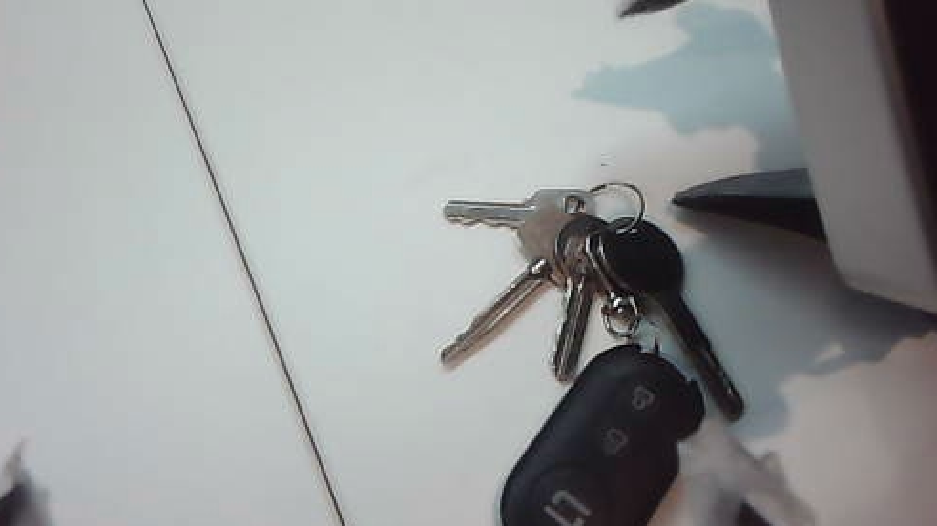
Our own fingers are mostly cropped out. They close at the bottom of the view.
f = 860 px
Relative to the jaws, the side-to-side position of the black fob near (596, 485) is 4.6 cm right.
The distance between the lens and the black fob near (596, 485) is 22.3 cm.
